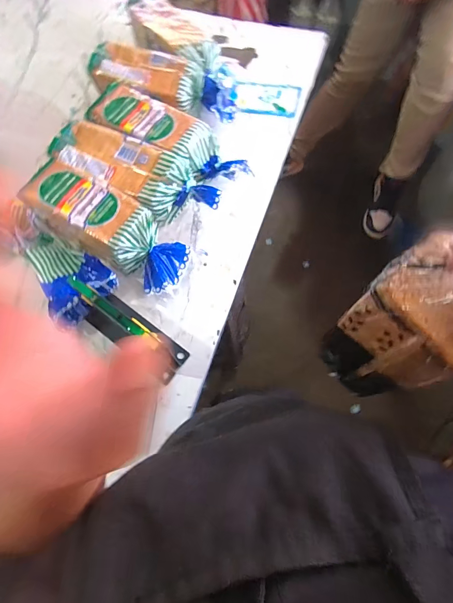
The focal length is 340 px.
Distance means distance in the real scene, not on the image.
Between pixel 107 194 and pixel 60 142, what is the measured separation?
0.177 m

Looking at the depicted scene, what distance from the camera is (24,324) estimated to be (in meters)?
0.669

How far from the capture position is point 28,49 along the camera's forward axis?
1.033 m

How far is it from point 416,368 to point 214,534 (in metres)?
0.262

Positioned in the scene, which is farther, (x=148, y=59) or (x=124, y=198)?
(x=148, y=59)

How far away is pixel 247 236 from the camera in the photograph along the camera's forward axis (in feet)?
2.450

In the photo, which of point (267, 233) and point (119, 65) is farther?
point (267, 233)

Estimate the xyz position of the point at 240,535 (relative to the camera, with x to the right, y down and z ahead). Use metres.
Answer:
(0.007, 0.127, 0.183)

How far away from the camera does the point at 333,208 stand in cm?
163.5

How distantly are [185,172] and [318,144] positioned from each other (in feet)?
3.683

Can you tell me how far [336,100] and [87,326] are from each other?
1.406m

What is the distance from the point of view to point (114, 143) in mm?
697

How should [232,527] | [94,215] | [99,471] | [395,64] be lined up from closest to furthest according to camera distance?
1. [99,471]
2. [232,527]
3. [94,215]
4. [395,64]

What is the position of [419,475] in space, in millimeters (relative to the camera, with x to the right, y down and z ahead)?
(124, 112, 218)

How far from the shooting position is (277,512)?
195 millimetres

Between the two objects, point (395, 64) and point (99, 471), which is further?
point (395, 64)

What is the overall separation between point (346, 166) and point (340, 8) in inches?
37.25

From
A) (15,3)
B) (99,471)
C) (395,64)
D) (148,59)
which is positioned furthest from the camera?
(395,64)

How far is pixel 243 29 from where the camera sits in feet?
3.304

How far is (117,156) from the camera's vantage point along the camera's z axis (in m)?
0.687

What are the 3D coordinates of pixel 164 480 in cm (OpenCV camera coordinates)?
(-4.2, 12.2, 23.1)

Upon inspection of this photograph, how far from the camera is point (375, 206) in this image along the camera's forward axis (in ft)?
4.274

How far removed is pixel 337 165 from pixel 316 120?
0.222m
